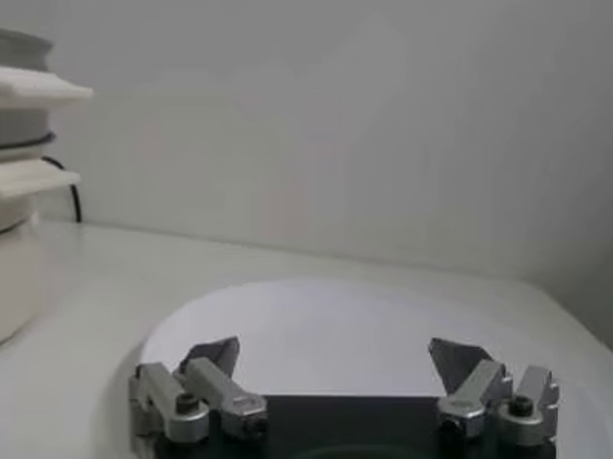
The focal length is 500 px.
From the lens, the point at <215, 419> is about 15.2 centimetres away.
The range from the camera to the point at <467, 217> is 67.4 centimetres.
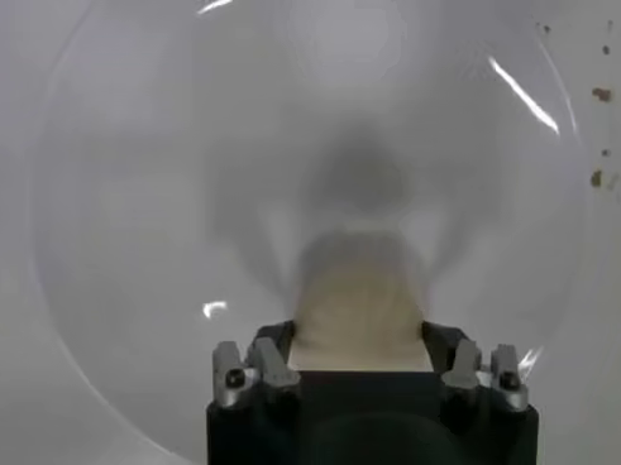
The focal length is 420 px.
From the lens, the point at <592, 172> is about 26.3 centimetres away.
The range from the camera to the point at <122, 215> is 24.0 centimetres.
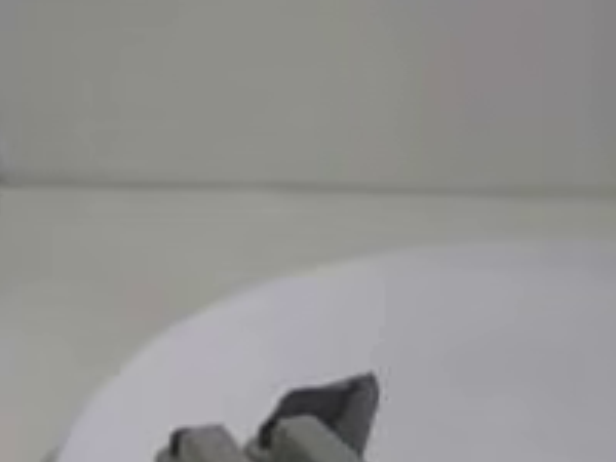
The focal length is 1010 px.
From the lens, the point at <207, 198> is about 67.0 centimetres away.
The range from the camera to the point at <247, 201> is 65.8 centimetres.
